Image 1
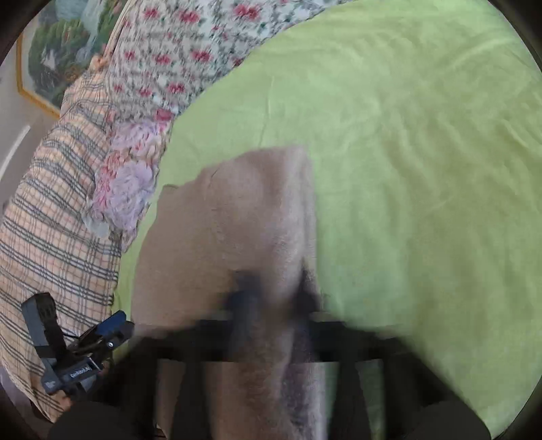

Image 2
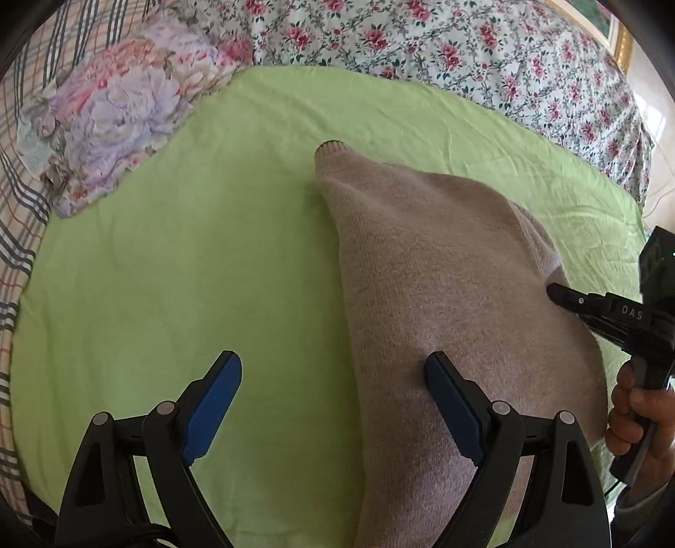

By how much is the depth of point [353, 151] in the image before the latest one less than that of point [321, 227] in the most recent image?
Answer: 6.1cm
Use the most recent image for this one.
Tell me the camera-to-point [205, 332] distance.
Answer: about 16.3cm
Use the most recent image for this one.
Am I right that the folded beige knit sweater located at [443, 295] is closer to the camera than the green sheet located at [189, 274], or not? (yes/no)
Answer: yes
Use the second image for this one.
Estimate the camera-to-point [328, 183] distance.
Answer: about 19.5cm
